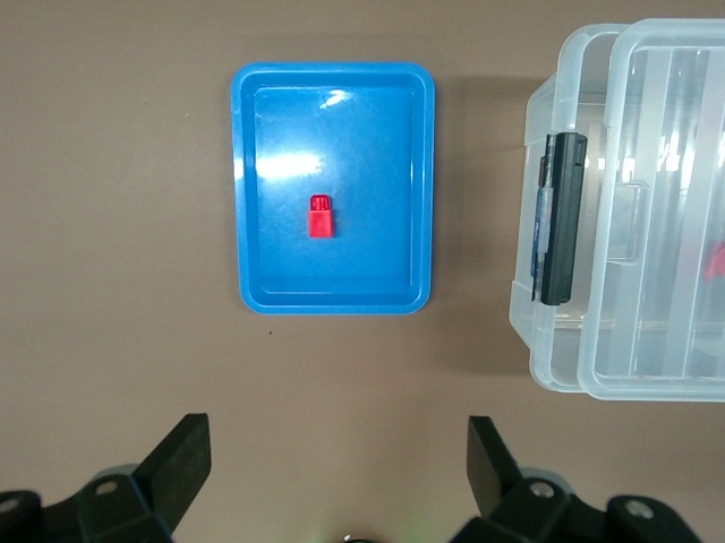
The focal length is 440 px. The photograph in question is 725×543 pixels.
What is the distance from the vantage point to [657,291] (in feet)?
2.105

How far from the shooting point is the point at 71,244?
24.52 inches

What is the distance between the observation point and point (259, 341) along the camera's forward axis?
2.141ft

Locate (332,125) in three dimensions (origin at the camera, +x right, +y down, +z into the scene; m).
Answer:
(-0.046, -0.207, 0.597)

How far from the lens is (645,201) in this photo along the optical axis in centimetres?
61.6

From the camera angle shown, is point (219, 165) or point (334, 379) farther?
point (334, 379)

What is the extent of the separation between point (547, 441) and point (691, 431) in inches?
9.01

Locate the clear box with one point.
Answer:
(633,227)

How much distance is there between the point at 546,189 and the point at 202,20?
1.596 feet

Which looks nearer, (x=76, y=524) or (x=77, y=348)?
(x=76, y=524)

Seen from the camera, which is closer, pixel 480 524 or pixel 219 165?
pixel 480 524

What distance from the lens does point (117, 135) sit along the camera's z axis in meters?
0.596

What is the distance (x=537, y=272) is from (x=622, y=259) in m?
0.241

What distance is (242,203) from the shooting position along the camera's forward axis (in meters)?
0.588

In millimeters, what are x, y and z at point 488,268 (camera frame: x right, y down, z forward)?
(178, -11, 636)

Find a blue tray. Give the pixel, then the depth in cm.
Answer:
(272, 260), 63.1 cm

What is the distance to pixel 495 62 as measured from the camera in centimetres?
58.6

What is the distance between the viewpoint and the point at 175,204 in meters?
0.615

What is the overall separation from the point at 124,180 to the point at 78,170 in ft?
0.207

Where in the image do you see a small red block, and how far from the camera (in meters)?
(322, 215), 0.590 meters
